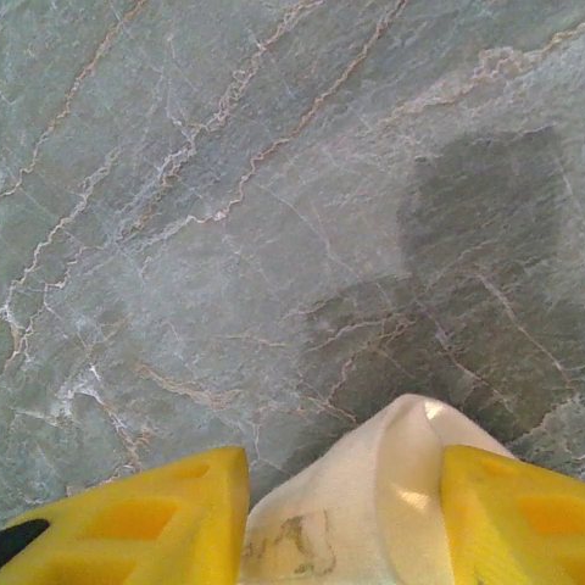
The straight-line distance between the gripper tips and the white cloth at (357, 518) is 11 mm.
